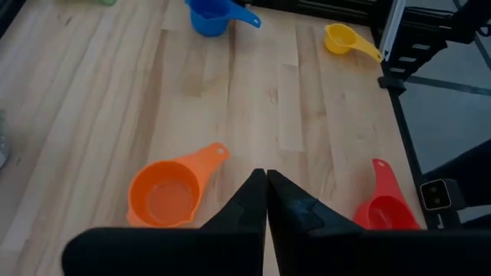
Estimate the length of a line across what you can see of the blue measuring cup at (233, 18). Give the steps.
True size ≈ 13.1 cm
Endpoints: (191, 18), (259, 18)
Size in pixels = 259 - 191 = 68 px
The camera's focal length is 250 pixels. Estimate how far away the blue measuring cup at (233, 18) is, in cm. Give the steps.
Depth = focal length * true size / size in pixels = 250 * 13.1 / 68 = 48.2 cm
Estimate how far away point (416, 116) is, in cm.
169.9
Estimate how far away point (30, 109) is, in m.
0.369
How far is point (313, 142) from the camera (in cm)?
43.0
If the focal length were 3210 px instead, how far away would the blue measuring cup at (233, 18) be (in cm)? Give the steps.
Depth = focal length * true size / size in pixels = 3210 * 13.1 / 68 = 618.4 cm
